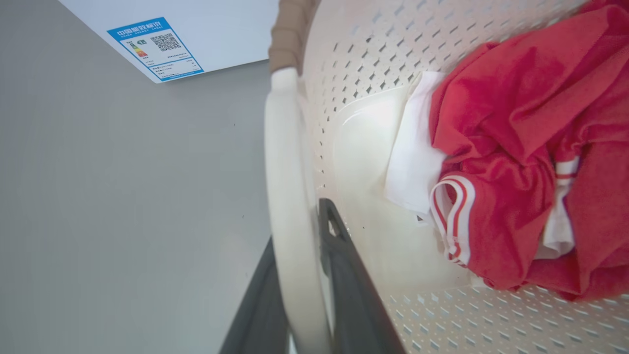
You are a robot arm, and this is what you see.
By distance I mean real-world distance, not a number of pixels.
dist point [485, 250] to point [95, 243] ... 34.1 cm
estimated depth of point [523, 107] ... 16.3 cm
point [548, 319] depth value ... 16.4 cm
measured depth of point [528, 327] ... 16.4 cm
